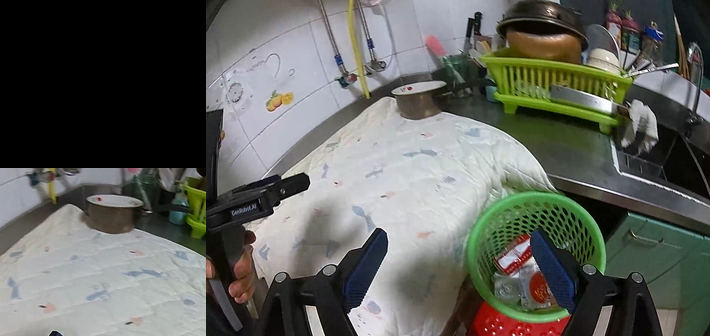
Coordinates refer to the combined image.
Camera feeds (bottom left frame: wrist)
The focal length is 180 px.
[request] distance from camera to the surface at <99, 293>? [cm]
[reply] 35.7 centimeters.
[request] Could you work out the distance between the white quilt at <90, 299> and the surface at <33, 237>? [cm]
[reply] 27.6 centimeters.
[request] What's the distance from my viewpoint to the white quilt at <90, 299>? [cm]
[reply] 34.6 centimeters.
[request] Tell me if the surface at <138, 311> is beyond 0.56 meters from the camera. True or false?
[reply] False.
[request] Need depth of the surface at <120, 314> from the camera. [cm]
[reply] 31.1 centimeters.
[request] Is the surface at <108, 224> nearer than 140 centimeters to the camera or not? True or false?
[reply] True.
